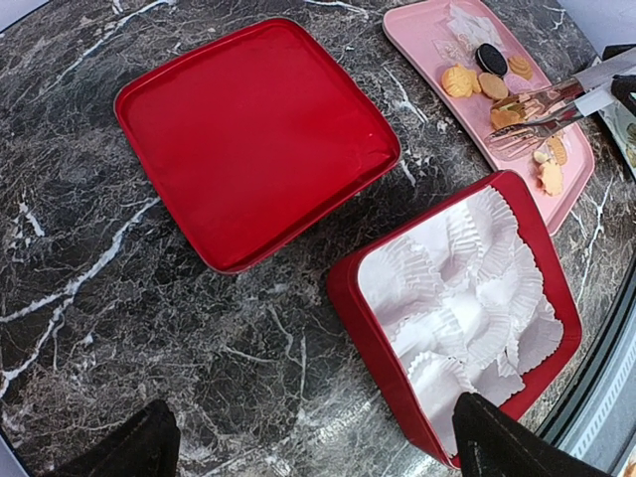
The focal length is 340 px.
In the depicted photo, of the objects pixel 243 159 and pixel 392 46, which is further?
pixel 392 46

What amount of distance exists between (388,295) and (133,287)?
19.2 centimetres

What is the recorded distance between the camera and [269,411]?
0.227 meters

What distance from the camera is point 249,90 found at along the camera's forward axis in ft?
0.879

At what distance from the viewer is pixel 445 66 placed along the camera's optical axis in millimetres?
324

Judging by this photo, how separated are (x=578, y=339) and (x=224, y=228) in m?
0.327

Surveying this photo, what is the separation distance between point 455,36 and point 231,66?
275 mm

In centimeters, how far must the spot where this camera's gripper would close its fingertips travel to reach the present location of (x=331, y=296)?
15.3

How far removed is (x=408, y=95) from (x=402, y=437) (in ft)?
1.030

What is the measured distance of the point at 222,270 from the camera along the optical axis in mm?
236

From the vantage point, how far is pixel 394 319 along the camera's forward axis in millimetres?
239

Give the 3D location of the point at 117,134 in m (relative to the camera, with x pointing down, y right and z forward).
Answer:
(-0.086, -0.156, 0.239)

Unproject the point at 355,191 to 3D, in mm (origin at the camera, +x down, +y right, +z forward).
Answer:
(-37, 35, 255)

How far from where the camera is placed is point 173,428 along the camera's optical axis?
0.297ft

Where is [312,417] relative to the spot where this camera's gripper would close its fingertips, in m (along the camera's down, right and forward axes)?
(0.079, 0.000, 0.141)

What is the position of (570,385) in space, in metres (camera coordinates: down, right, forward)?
(0.171, 0.309, 0.295)

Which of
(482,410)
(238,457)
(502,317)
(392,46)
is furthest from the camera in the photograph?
(392,46)

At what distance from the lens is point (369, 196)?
276mm

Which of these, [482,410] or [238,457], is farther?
[238,457]

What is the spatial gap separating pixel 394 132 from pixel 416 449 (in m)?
0.272

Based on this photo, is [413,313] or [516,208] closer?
[413,313]

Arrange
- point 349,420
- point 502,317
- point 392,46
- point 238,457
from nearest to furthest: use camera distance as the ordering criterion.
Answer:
1. point 238,457
2. point 349,420
3. point 502,317
4. point 392,46

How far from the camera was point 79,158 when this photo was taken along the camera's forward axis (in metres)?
0.228

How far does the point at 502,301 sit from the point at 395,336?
120 millimetres

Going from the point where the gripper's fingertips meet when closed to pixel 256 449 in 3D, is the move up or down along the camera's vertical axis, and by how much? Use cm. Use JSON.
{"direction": "down", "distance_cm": 10.2}

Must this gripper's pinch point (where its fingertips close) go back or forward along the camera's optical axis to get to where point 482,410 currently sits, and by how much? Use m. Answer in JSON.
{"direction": "back", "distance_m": 0.017}

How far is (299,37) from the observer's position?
11.28 inches
